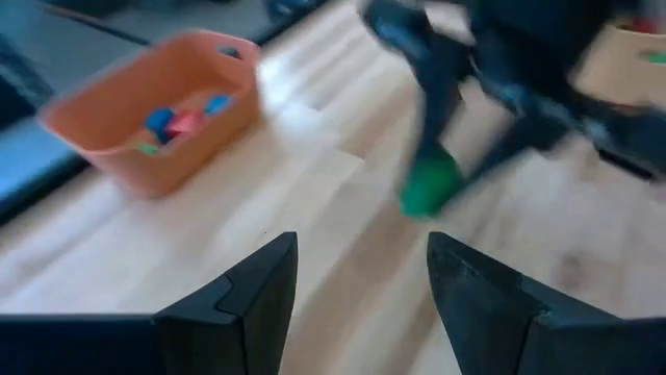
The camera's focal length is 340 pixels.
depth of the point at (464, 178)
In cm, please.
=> 18.8
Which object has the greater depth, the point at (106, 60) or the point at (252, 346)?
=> point at (106, 60)
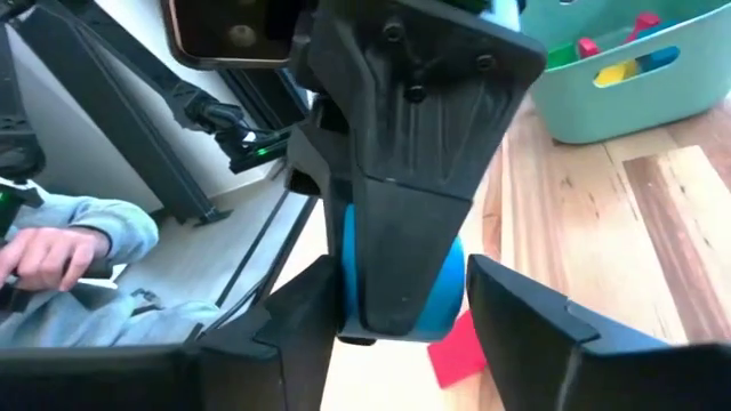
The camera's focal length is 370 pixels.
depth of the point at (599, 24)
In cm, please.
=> 39.7
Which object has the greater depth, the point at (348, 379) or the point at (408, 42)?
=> point at (348, 379)
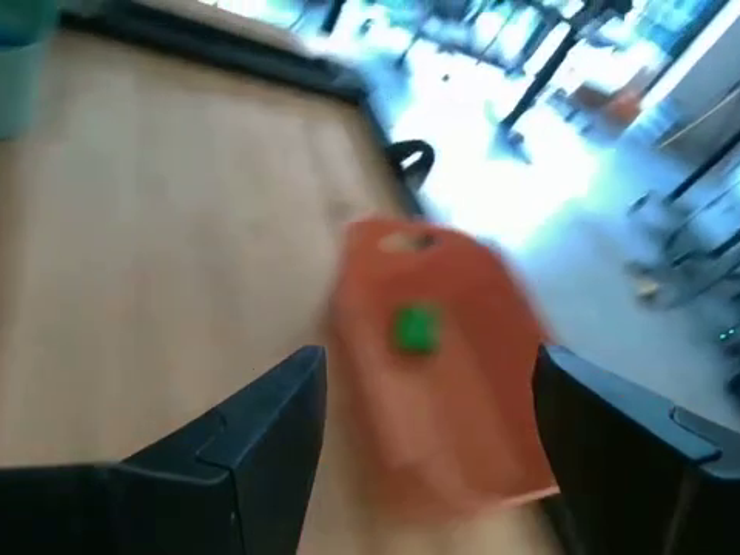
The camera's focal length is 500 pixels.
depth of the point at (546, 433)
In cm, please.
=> 9.5
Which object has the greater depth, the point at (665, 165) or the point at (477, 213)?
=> point at (665, 165)
